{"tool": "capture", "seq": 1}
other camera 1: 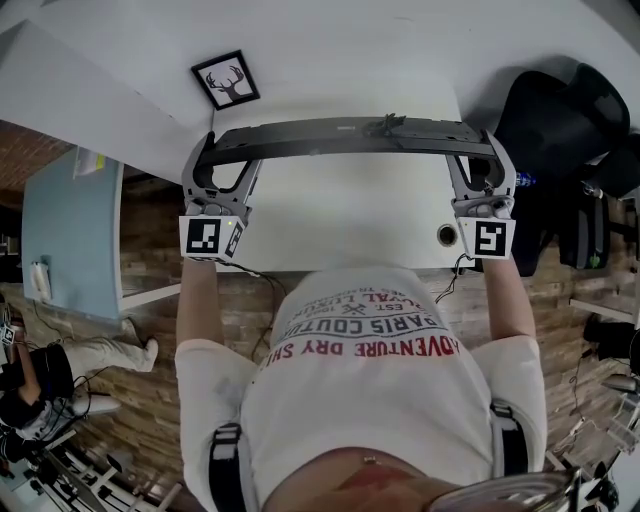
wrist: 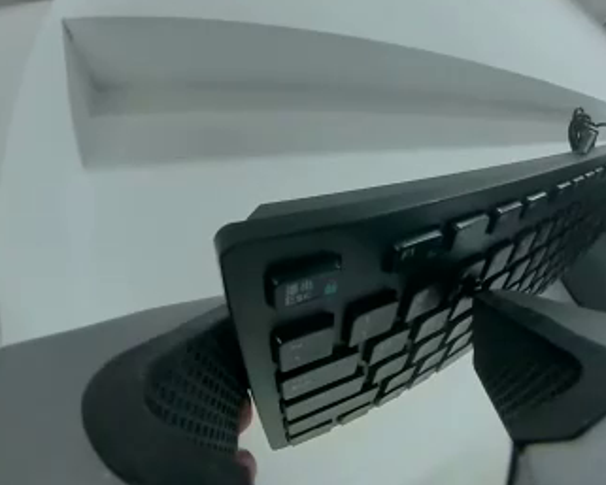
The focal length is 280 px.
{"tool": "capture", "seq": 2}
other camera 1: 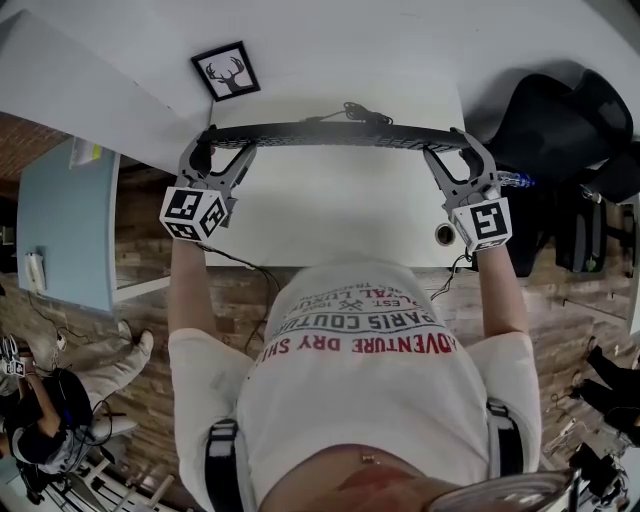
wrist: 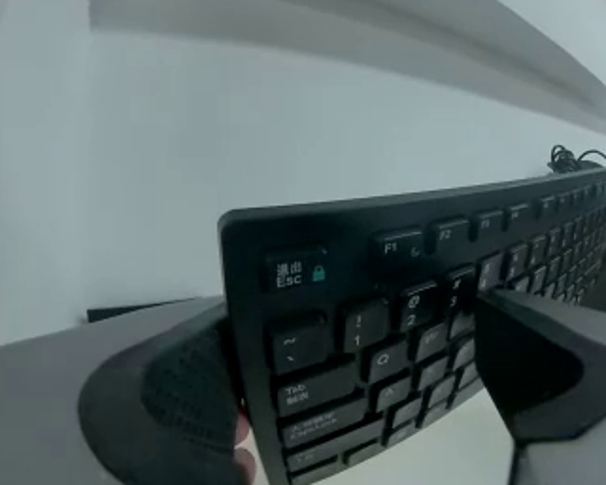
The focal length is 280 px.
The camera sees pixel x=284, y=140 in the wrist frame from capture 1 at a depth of 500 mm.
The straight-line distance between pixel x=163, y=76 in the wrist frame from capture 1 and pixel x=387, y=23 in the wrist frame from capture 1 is 424 mm.
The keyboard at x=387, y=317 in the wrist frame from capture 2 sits 94 mm from the camera.
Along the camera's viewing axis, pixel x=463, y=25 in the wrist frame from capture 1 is 486 mm out.
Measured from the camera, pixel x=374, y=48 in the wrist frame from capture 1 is 412 mm away.
